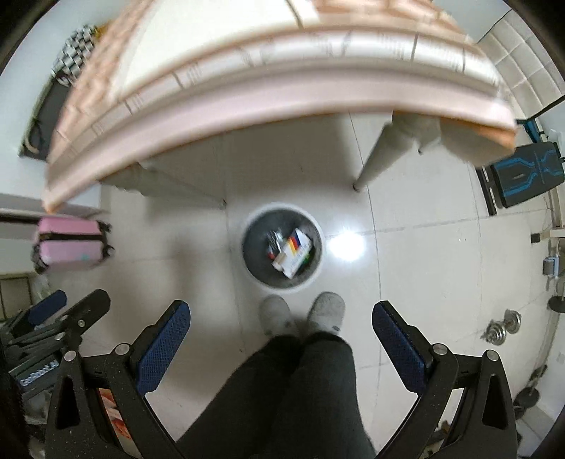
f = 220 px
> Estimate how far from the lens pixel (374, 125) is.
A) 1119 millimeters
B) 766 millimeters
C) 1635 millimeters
B) 766 millimeters
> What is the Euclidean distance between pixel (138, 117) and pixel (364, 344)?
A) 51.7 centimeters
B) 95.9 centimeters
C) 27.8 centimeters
B) 95.9 centimeters
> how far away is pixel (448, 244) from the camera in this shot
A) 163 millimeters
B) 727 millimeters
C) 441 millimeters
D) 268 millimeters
B) 727 millimeters
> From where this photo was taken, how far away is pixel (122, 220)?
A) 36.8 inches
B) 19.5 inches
A) 36.8 inches
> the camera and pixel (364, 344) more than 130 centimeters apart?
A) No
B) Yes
A) No
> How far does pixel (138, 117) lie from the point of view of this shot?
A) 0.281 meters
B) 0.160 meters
B) 0.160 meters
